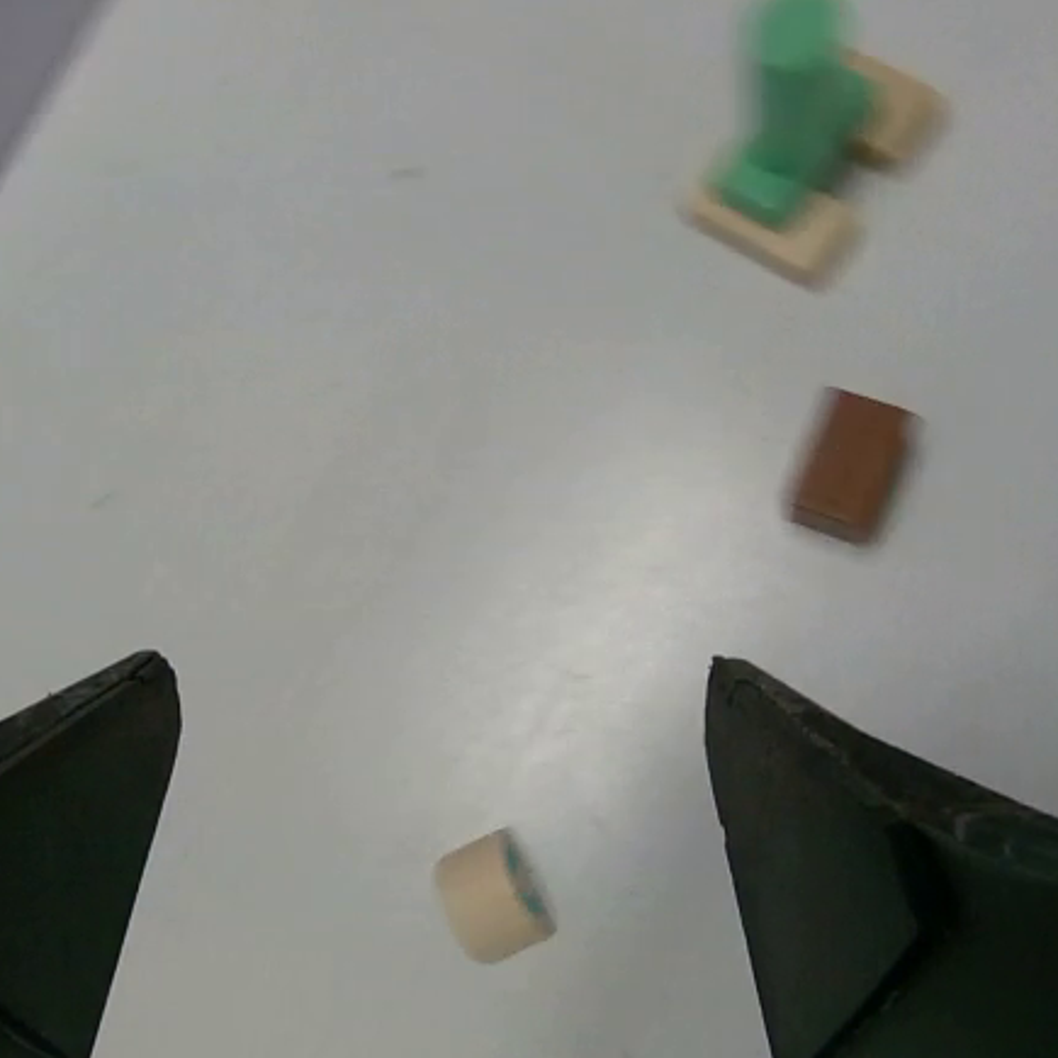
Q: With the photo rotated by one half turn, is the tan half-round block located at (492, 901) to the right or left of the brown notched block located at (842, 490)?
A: Right.
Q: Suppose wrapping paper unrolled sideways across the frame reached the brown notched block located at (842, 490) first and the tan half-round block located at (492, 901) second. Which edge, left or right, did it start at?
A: Right.
